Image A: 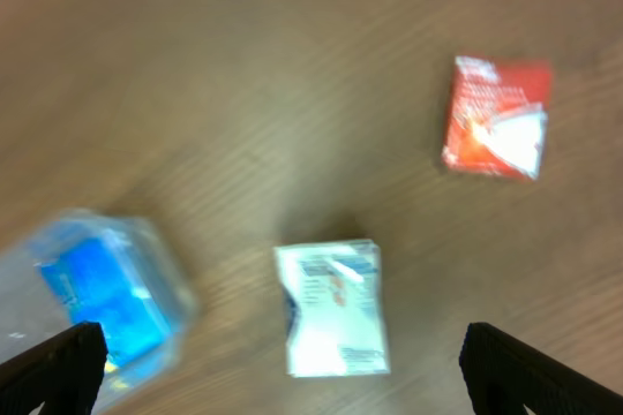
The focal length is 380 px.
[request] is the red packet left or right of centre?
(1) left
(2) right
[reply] (2) right
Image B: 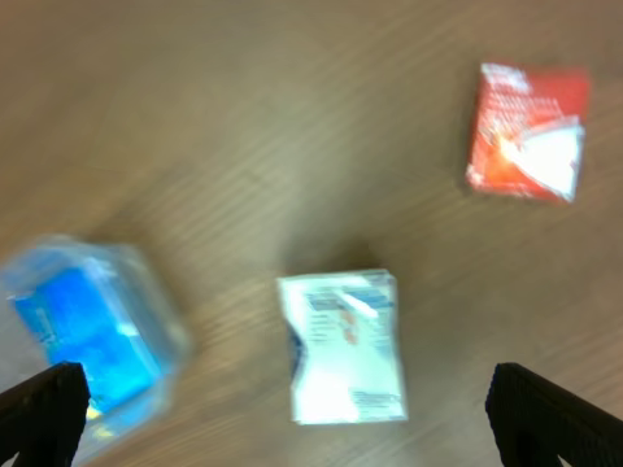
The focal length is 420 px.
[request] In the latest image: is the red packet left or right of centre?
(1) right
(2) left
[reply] (1) right
